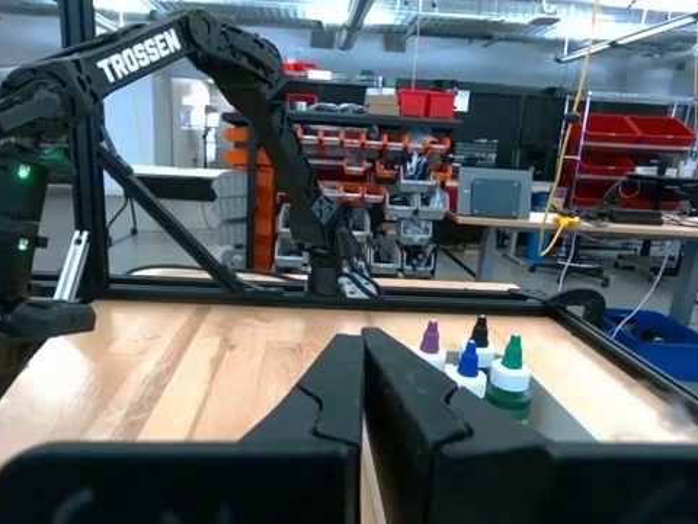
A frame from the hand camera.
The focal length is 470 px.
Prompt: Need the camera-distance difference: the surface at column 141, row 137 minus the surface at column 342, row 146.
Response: approximately 224 cm

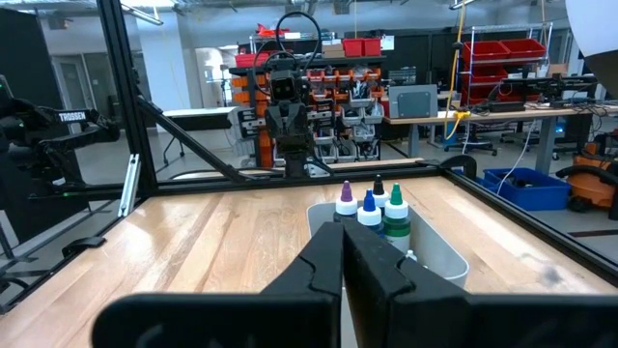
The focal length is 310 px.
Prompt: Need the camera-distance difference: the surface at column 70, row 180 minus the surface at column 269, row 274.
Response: approximately 35 cm

